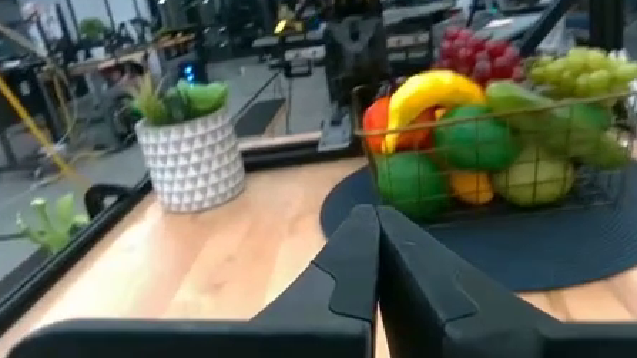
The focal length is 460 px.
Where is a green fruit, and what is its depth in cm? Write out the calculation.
Position in the image: (476, 146)
Edges: (433, 137), (513, 137)
Size in pixels = 513 - 433 = 80 px
True size ≈ 7.3 cm
Distance from the camera = focal length × true size / size in pixels = 460 × 7.3 / 80 = 42.0 cm
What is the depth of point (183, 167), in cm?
61.6
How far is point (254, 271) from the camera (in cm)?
46.9
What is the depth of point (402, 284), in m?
0.08
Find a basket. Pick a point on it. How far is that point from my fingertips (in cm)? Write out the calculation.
Where the fingertips would meet: at (372, 232), depth ≈ 11.0 cm
Basket: at (565, 170), depth ≈ 45.2 cm
Ahead = object depth - fingertip depth = 45.2 - 11.0 = 34.2 cm
Right of the fingertips ≈ 22.1 cm
Down from the fingertips ≈ 0.0 cm
Total distance = √(ahead² + right² + down²) = √(34.2² + 22.1² + 0.0²) = 40.7 cm
